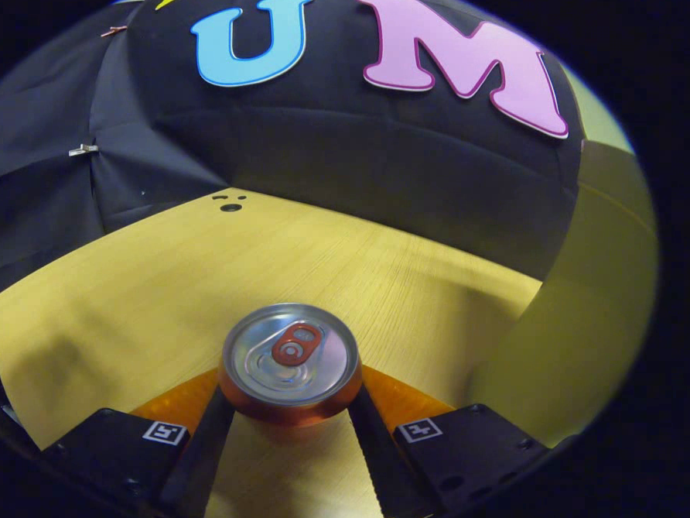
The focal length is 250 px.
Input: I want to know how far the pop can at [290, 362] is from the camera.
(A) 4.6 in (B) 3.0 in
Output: B
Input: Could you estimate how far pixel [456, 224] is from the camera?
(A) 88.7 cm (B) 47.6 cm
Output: B
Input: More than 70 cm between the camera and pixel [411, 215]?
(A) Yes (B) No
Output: B
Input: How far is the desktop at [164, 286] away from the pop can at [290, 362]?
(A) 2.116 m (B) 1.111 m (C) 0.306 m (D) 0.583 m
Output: C
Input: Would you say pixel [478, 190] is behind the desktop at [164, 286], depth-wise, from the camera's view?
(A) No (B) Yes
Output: B
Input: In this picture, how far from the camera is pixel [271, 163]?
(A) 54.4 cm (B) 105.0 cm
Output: A
